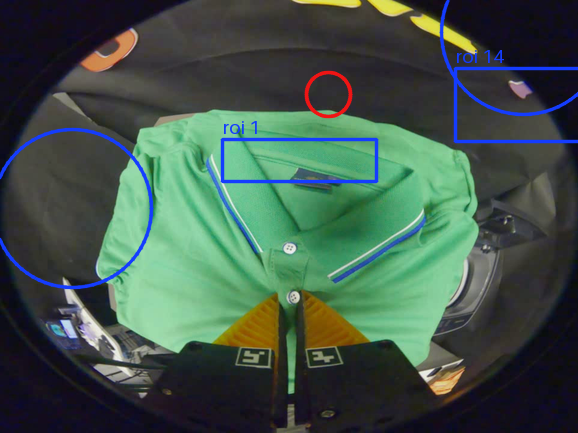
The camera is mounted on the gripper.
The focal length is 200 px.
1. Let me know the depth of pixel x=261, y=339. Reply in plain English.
Somewhere near 8.1 centimetres.
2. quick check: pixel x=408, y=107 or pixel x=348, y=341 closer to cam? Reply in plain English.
Pixel x=348, y=341 is closer.
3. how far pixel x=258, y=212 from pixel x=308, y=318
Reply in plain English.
Close to 10.5 centimetres.
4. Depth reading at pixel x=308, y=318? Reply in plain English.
Approximately 10.5 centimetres.
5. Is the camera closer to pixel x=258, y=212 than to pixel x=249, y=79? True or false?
true
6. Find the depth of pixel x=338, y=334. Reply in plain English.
Roughly 8.4 centimetres.
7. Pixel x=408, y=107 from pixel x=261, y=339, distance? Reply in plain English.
Estimated: 63.4 centimetres.
